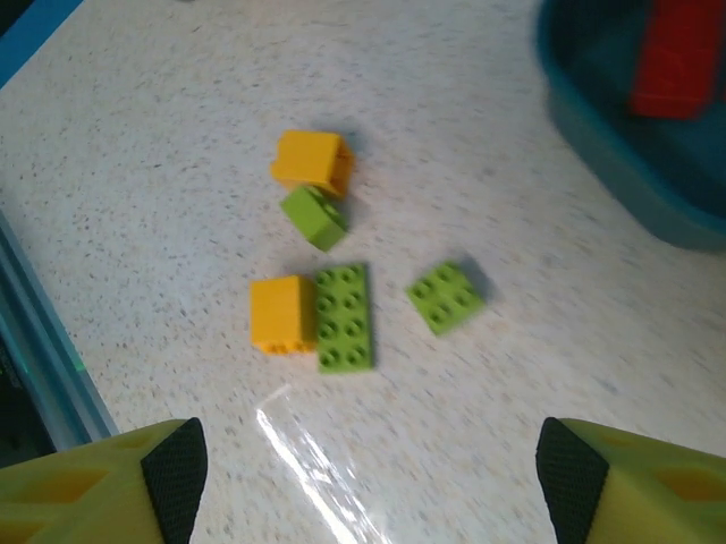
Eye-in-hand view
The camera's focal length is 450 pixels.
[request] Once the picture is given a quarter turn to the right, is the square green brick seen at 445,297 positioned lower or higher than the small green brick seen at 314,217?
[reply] Lower
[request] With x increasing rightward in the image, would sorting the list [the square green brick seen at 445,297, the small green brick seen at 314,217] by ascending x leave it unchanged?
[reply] No
